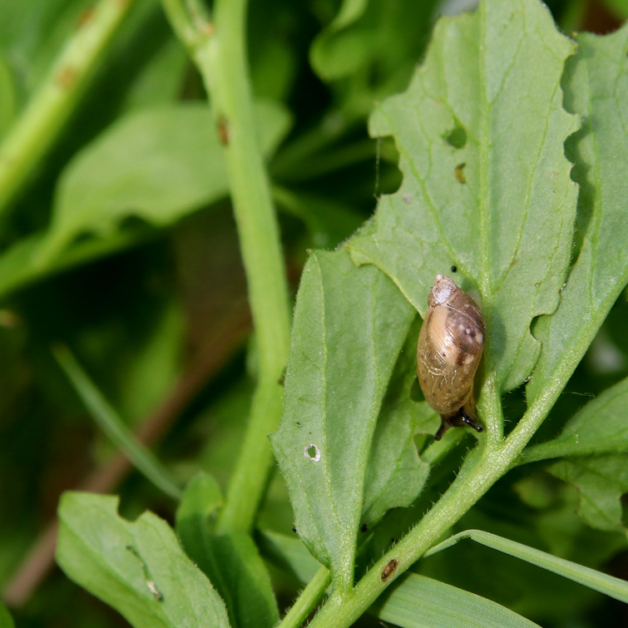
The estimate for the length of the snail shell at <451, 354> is 1.3 centimeters.
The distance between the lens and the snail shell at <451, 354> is 11.1 centimeters.
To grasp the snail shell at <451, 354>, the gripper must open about 0.5 centimeters.
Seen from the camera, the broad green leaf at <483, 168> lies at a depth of 11.5 centimeters.
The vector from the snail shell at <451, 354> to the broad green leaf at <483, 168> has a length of 1.8 centimeters.
